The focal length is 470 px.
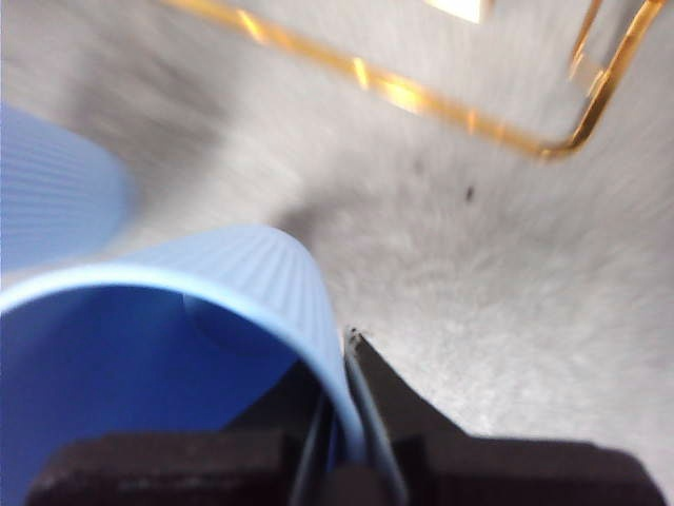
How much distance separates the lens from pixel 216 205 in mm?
225

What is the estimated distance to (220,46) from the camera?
0.217 meters

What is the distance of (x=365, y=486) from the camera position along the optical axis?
0.061 metres

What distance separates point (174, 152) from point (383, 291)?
120mm

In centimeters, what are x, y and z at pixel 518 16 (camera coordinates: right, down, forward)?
(6.9, -9.3, 18.9)

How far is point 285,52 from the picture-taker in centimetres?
21.1

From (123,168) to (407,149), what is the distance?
139 millimetres

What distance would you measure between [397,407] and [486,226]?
12.6 cm

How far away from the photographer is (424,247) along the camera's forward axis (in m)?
0.205

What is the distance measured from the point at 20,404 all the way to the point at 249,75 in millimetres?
162

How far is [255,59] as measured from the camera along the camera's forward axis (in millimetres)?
214

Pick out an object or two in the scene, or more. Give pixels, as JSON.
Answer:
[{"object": "cup wall", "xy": [253, 273]}]

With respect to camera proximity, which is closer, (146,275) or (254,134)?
(146,275)

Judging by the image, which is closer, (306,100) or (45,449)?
(45,449)

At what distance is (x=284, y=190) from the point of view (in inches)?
8.55

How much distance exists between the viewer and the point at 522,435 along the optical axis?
0.660ft

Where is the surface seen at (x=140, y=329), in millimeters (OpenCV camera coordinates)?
(-65, 25, 151)

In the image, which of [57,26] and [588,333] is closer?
[588,333]
